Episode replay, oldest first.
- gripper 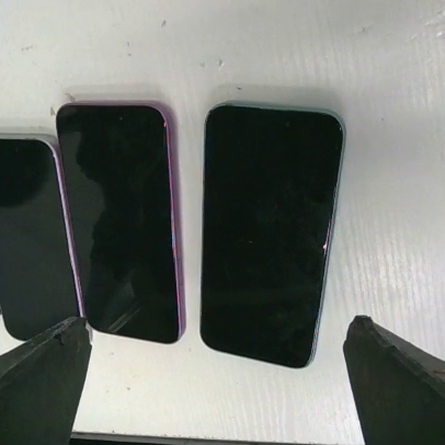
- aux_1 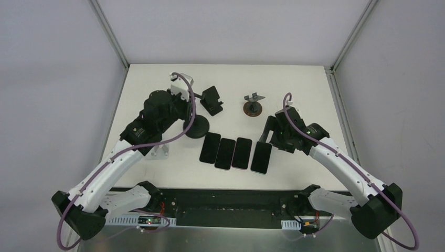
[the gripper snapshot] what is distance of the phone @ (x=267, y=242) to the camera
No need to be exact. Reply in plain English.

The z-distance from the camera to the phone @ (x=267, y=242) is 261 millimetres.

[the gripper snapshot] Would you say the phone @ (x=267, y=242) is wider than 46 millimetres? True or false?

true

